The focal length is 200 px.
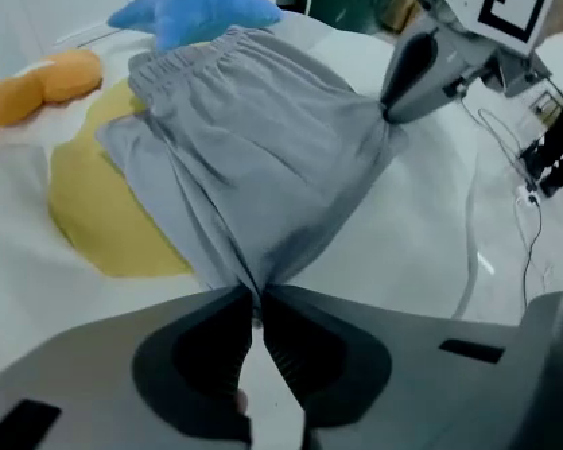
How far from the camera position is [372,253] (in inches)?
6.38

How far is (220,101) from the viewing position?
5.61 inches

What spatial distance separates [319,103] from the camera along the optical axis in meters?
0.17

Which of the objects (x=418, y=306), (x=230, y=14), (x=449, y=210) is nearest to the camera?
(x=418, y=306)

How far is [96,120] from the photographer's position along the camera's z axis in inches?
6.36

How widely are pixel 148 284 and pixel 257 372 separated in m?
0.09

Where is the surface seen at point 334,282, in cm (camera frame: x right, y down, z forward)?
(3.9, 4.3, 14.9)

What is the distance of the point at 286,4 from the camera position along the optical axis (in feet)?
3.12

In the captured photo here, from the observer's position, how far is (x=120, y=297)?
0.376ft

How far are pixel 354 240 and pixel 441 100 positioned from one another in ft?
0.47

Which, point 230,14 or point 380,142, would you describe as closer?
point 380,142

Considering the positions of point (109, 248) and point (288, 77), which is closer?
point (109, 248)

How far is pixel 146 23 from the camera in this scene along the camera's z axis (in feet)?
0.75

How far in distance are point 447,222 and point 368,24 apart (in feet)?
5.46

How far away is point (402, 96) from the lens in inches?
6.19

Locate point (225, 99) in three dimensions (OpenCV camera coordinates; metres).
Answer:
(-0.046, -0.104, 0.143)

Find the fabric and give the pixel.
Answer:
(249, 143)

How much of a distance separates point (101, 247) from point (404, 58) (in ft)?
1.07
